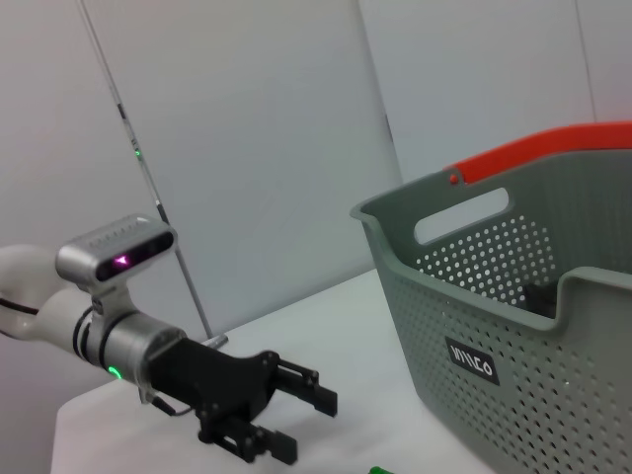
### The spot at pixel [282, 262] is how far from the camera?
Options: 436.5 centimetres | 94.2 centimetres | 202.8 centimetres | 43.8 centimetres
94.2 centimetres

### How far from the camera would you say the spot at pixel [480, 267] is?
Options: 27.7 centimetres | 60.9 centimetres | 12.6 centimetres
60.9 centimetres

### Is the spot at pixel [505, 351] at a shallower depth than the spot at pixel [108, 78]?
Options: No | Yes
Yes

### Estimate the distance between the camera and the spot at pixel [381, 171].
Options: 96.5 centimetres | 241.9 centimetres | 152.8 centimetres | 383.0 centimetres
96.5 centimetres

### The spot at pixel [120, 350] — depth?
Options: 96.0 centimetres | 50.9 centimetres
50.9 centimetres

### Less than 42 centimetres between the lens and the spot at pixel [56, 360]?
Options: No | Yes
No

